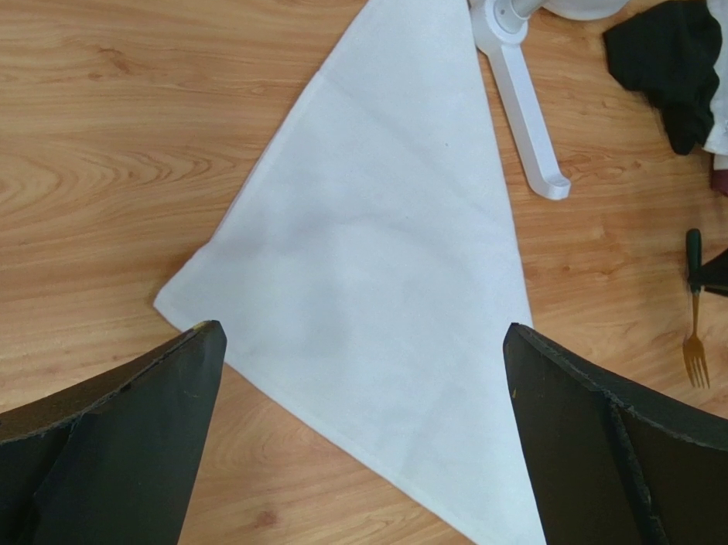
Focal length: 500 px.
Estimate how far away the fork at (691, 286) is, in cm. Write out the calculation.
Real span ≈ 18.8 cm
Edges: (688, 231), (697, 386)
Apparent span = √((697 - 688)² + (386 - 231)²) = 155 px
Distance = focal length · real span / apparent span = 500 · 18.8 / 155 = 60.6 cm
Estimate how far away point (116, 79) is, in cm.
35.9
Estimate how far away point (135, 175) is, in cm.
35.7
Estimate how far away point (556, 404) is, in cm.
10.9
